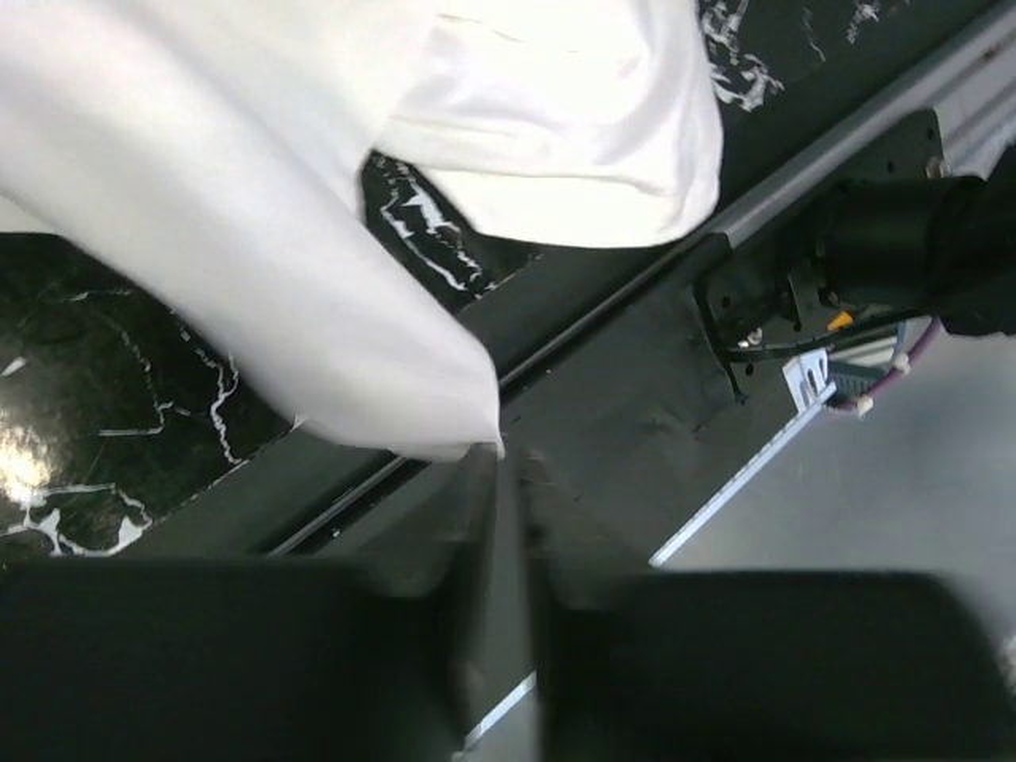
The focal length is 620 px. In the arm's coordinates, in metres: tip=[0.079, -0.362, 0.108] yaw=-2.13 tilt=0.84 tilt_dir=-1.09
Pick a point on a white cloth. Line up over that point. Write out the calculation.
White cloth: pixel (188, 138)
Where the gripper would land: (376, 397)
Gap right in the picture ≈ -0.060 m
Gap up in the picture ≈ 0.081 m
Picture right, in the arm's axes = (cos(yaw), sin(yaw)) = (cos(-2.13), sin(-2.13)) = (-0.531, -0.848)
Picture up, in the arm's axes = (-sin(yaw), cos(yaw)) = (0.848, -0.531)
Move = gap right · picture right + gap up · picture up = -0.060 · (-0.531, -0.848) + 0.081 · (0.848, -0.531) = (0.101, 0.008) m
Target = tip + move = (0.079, -0.362) + (0.101, 0.008) = (0.180, -0.354) m
Distance to move = √(0.101² + 0.008²) = 0.101 m
Lined up already (within 0.02 m)? 0.101 ≥ 0.02, so no
